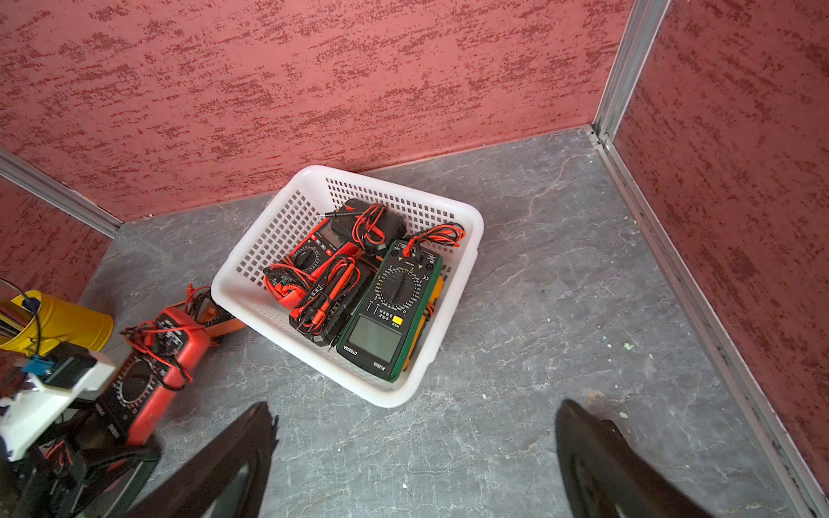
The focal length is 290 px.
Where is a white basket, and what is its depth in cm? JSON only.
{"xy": [321, 187], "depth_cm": 53.6}
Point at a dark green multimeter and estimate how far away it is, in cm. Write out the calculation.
Location: (378, 339)
Edges: (364, 369), (424, 249)
Span in the image = √((424 − 364)² + (369 − 249)²) = 134 px
Physical span ≈ 16.6 cm
Distance from the camera = focal length × physical span / span in the image = 290 × 16.6 / 134 = 35.9 cm
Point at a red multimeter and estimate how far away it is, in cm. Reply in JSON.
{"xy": [134, 403], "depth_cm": 34.6}
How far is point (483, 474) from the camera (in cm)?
34.2
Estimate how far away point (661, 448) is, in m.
0.321
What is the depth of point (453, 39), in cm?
46.6
